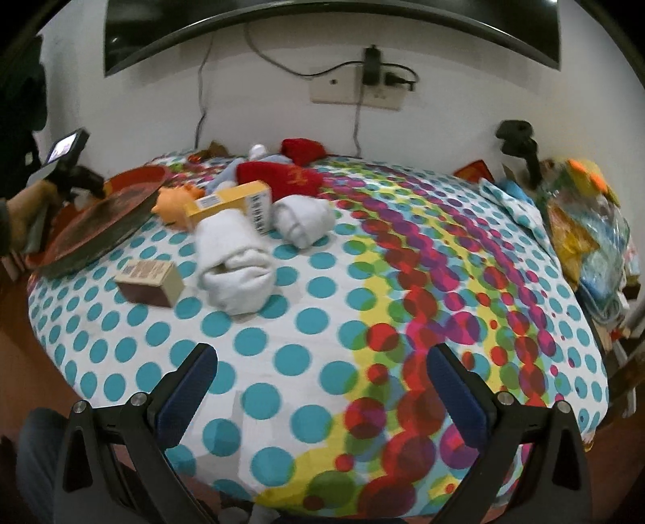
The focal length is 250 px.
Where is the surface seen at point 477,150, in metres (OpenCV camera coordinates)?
(0.322, -0.253, 0.393)

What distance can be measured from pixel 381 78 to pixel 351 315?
428mm

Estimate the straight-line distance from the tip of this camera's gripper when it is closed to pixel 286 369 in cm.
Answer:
4.3

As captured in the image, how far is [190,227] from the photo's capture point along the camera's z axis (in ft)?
0.70

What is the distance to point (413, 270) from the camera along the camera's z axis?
0.23 meters

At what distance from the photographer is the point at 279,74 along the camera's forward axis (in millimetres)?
373

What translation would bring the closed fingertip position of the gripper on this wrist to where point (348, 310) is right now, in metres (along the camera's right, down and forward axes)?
(0.019, -0.008, 0.062)

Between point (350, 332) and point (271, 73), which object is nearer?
point (350, 332)

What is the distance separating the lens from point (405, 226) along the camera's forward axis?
0.934 feet

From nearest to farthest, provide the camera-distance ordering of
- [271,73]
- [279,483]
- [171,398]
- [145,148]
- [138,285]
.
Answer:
[171,398] → [279,483] → [138,285] → [271,73] → [145,148]

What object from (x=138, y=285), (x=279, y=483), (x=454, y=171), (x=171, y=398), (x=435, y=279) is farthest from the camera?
(x=454, y=171)

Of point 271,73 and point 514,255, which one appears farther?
point 271,73

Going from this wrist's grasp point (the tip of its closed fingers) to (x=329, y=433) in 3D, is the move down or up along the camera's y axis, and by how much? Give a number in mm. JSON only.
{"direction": "down", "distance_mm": 56}

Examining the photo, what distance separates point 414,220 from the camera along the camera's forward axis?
29.6cm

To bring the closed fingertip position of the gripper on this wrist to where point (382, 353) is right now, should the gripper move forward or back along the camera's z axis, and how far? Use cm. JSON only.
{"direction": "forward", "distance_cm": 3.3}

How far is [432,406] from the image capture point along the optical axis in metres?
0.13

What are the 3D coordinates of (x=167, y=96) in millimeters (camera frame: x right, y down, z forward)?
(-388, -444, 413)

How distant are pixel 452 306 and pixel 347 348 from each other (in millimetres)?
101

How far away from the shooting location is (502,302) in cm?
19.5

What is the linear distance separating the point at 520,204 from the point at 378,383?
1.306 feet

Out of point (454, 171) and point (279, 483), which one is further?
point (454, 171)

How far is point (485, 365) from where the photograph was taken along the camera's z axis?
150 mm

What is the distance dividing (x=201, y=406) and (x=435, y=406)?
15.0 cm

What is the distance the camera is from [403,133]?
41.5cm

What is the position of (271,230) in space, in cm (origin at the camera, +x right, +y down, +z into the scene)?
(-5.6, -4.8, 27.1)

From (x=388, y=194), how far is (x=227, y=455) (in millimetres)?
363

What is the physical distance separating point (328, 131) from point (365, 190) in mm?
192
